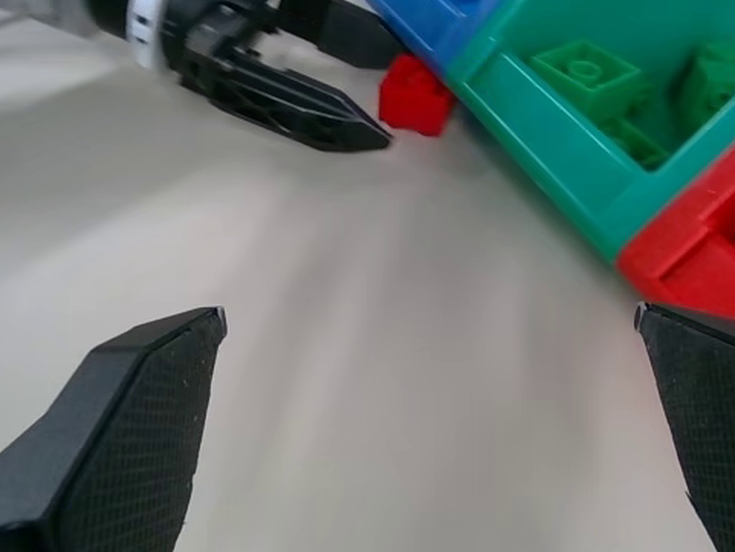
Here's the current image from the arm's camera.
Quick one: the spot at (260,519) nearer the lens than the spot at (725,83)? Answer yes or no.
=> yes
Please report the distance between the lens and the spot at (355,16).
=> It's about 295 mm away.
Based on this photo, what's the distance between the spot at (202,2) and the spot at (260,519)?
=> roughly 203 mm
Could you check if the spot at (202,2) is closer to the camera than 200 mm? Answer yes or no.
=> no
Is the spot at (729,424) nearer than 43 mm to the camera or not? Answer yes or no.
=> no
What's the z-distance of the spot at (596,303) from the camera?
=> About 210 mm.
